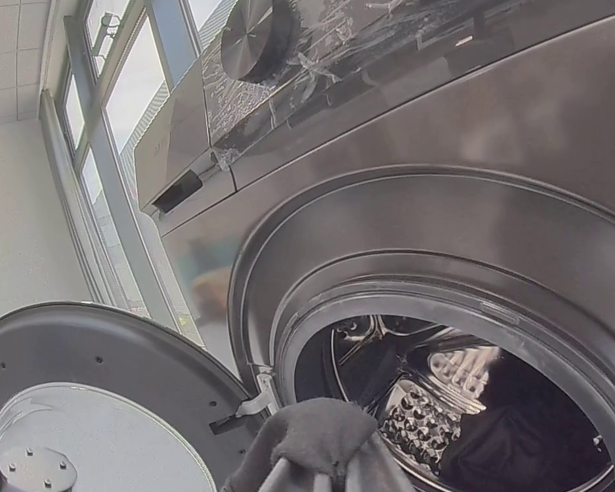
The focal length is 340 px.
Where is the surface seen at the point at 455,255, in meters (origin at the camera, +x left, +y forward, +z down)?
(-0.077, 0.168, 0.005)

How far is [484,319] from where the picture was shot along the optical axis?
0.522ft

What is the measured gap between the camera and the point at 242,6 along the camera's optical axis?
18.5 centimetres

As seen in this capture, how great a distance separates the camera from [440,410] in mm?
519

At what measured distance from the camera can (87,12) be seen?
6.838 feet

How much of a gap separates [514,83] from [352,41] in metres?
0.08

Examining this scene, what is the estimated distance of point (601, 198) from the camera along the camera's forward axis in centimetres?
10.4

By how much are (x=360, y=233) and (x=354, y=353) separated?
422 mm

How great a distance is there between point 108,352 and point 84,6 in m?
3.10

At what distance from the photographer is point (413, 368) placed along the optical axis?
583 mm

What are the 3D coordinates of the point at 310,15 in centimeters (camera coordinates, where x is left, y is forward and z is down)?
(0.0, 16.0, -12.3)

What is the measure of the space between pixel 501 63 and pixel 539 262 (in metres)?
0.09

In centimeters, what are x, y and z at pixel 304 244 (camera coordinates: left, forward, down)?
(0.2, 24.2, -0.1)

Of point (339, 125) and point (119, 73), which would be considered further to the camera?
point (119, 73)

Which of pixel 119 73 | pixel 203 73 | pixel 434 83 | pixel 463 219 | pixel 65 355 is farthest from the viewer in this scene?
pixel 119 73

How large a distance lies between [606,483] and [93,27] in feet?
10.53

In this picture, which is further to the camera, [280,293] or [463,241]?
[280,293]

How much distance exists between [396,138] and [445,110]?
28mm

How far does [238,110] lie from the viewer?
0.22 m

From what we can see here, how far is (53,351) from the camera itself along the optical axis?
305mm

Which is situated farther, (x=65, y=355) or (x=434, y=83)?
(x=65, y=355)

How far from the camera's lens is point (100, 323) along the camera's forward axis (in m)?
0.32

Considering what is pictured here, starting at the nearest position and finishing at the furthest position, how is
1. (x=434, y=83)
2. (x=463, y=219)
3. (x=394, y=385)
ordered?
(x=434, y=83), (x=463, y=219), (x=394, y=385)
